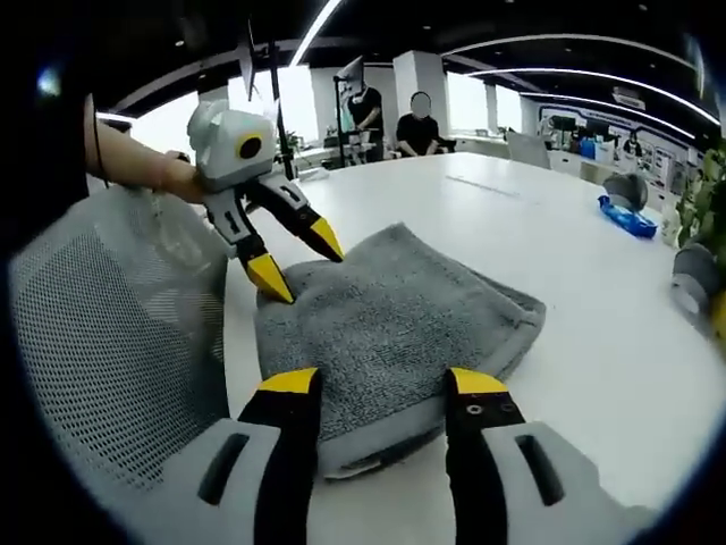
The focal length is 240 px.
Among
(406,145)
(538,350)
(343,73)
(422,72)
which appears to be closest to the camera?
(538,350)

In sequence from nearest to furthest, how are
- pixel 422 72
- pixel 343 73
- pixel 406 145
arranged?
1. pixel 343 73
2. pixel 406 145
3. pixel 422 72

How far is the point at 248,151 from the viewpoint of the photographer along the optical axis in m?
0.169

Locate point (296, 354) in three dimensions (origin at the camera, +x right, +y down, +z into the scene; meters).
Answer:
(-0.050, 0.057, 0.139)

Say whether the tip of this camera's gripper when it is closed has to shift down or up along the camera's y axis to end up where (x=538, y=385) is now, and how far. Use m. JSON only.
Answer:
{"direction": "down", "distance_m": 0.025}

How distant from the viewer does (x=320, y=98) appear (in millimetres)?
3955

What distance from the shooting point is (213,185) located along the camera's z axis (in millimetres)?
168

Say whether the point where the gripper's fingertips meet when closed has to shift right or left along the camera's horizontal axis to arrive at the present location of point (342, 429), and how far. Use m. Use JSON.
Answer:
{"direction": "left", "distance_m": 0.027}

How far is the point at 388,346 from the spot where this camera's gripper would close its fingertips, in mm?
12

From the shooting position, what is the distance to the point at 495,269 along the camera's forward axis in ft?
0.762

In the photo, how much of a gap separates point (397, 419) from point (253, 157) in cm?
22.2

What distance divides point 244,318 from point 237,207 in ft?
0.353

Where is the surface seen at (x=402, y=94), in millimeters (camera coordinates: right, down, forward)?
(533, -3456, 3985)

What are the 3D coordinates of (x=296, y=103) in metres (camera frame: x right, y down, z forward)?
(-1.569, -3.175, 3.783)

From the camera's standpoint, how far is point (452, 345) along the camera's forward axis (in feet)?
0.427

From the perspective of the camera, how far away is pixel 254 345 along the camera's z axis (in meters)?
0.177

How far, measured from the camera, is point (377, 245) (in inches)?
9.40

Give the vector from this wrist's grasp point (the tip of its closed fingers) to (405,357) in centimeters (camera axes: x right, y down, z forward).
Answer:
(0.6, -0.3, 0.1)

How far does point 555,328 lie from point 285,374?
0.656 feet

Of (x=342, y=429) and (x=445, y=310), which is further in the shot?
(x=445, y=310)

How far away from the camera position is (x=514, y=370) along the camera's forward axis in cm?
12.1

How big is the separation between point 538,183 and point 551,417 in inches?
27.47

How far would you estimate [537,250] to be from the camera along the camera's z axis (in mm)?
258

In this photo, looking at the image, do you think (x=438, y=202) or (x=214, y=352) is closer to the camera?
(x=214, y=352)

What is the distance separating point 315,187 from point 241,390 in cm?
61.5

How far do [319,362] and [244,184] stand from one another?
184 millimetres

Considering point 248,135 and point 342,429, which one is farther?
point 248,135
